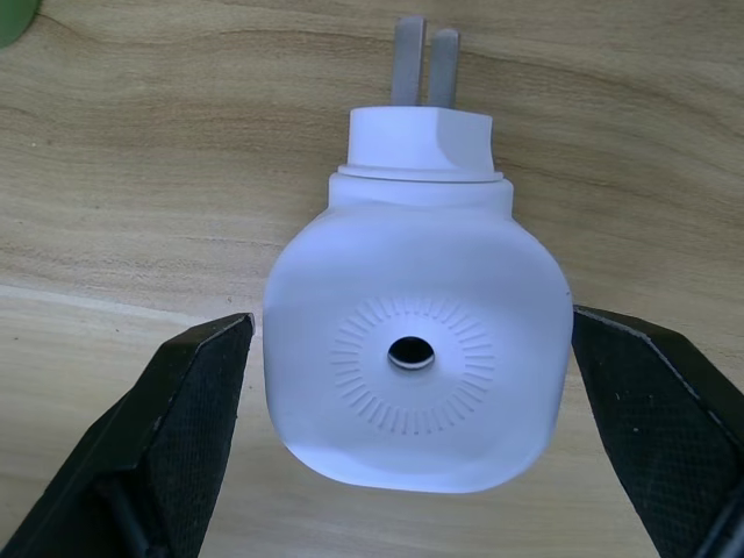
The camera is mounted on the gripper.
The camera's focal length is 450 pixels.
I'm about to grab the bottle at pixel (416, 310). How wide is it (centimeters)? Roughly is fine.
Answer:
5 cm.
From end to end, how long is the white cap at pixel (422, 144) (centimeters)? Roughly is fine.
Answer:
3 cm.
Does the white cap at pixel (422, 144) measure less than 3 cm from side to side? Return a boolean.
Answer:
True
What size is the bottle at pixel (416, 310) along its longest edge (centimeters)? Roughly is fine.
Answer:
10 cm.
